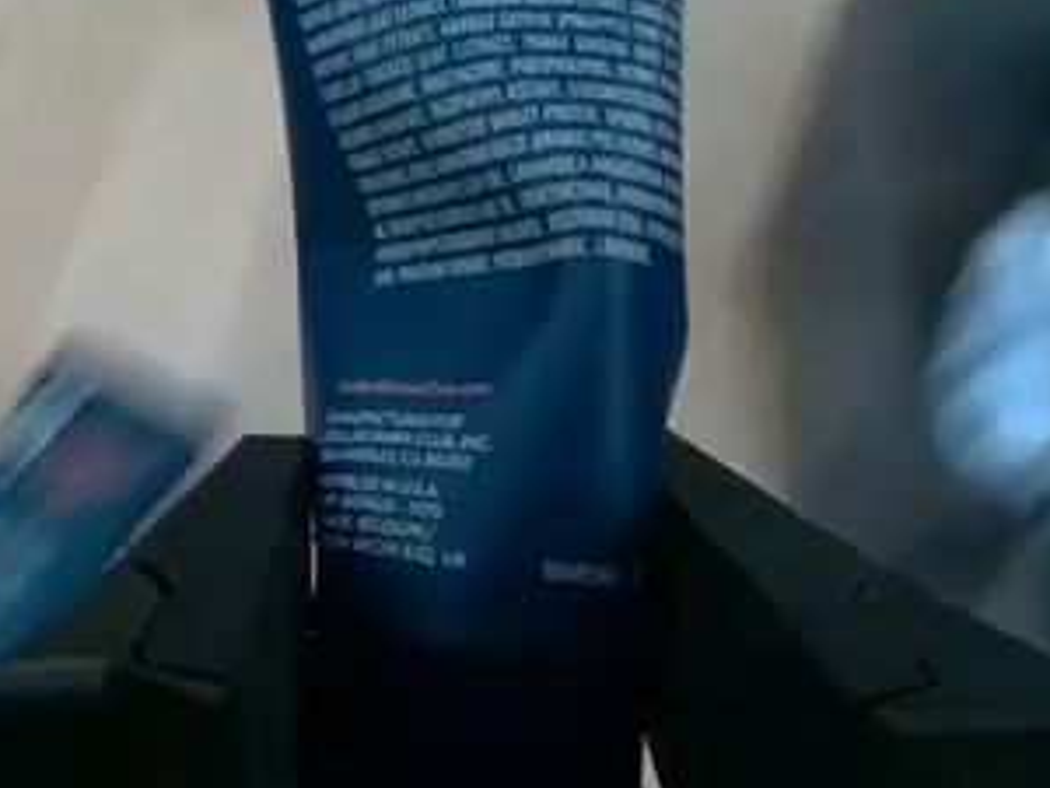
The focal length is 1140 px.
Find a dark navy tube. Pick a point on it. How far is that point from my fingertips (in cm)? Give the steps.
Where the fingertips would meet: pixel (468, 462), depth: about 11.0 cm
Dark navy tube: pixel (467, 222), depth: about 8.6 cm
Forward = object depth - fingertip depth = 8.6 - 11.0 = -2.4 cm
Right of the fingertips: about -0.2 cm
Down from the fingertips: about -2.2 cm
Total distance = sqrt(forward^2 + right^2 + down^2) = sqrt((-2.4)^2 + (-0.2)^2 + (-2.2)^2) = 3.3 cm
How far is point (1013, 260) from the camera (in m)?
0.296
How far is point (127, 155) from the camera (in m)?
0.325
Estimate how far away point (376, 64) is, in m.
0.090
